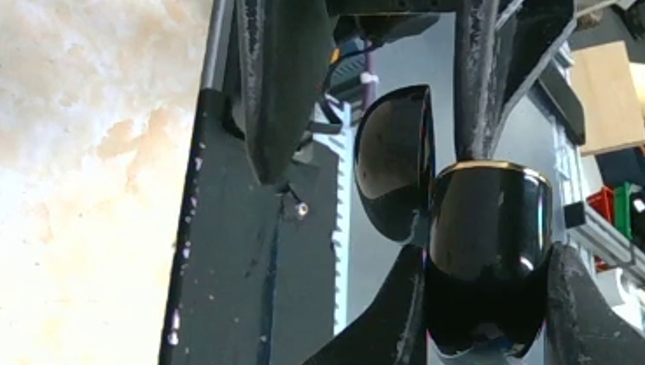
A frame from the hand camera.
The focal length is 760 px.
the point at (610, 93) z-depth = 2565 millimetres
distance camera to the point at (242, 238) = 453 millimetres
proximity winner the point at (527, 308) vs the point at (306, 156) = The point at (527, 308)
sensor-to-point at (429, 303) distance = 130 millimetres
depth at the point at (273, 289) = 456 millimetres
the point at (233, 61) observed depth = 494 millimetres
the point at (610, 93) to the point at (242, 238) dist = 2394 millimetres
